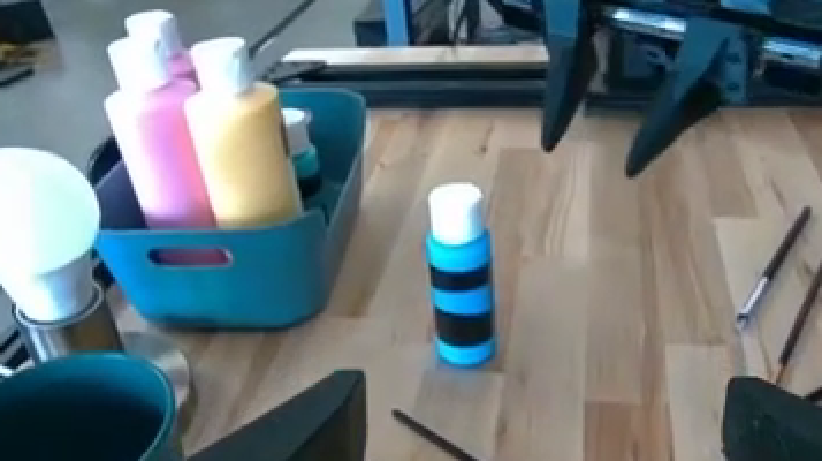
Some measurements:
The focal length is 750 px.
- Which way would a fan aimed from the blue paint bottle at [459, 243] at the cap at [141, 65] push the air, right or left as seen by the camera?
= left
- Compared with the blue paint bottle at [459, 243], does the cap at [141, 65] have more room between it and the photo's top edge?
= no
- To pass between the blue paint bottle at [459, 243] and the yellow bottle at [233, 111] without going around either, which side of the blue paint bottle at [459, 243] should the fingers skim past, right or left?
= left
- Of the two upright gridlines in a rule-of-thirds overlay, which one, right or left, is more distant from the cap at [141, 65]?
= right
